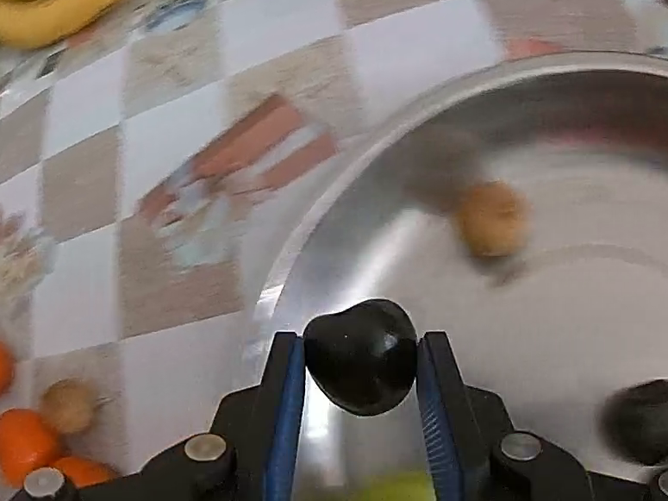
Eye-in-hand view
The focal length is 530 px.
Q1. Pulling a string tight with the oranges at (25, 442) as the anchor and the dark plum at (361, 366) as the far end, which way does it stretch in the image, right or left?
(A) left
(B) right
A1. B

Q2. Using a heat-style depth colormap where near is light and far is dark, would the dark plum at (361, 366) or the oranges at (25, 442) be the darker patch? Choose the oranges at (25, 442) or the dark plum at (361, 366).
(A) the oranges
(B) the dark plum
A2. A

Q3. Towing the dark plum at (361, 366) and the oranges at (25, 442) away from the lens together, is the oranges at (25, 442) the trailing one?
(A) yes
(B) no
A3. B

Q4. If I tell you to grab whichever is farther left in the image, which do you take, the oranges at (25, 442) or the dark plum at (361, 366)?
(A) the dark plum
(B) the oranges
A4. B

